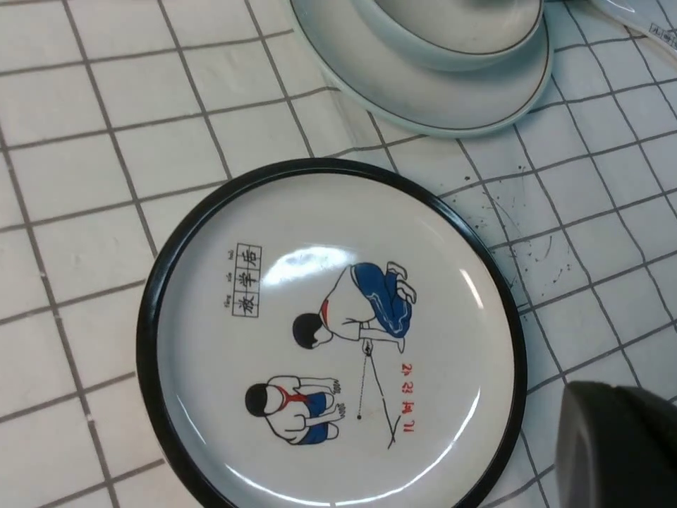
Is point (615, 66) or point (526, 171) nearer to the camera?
point (526, 171)

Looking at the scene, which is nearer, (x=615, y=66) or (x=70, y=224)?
(x=70, y=224)

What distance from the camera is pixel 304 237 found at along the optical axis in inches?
12.72

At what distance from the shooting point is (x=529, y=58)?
418 millimetres

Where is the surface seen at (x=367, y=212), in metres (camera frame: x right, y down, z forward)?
(0.015, -0.022, 0.336)

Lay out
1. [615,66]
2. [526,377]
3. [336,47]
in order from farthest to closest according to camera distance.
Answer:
[615,66], [336,47], [526,377]

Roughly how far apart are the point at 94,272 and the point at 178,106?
0.098 m

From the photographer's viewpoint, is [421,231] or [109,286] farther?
[421,231]

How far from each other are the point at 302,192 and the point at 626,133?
244mm

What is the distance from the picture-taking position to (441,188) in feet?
1.209

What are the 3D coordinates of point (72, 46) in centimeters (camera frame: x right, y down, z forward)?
(-13.4, -10.5, 33.2)

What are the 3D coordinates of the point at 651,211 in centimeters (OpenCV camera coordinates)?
(20.7, -2.8, 41.3)

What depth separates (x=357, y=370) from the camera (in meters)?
0.310

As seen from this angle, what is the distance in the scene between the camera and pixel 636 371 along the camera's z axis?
36.7 cm

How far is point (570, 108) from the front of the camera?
421mm

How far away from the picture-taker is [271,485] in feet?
0.911

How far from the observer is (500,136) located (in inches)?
15.55

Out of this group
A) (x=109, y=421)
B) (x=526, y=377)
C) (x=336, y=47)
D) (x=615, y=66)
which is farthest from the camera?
(x=615, y=66)

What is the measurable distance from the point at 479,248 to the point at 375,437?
114 mm

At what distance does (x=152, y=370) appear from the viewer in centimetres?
27.1

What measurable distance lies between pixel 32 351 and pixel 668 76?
449 mm

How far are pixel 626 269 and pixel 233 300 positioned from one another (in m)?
0.246

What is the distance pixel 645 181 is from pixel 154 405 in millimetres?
339
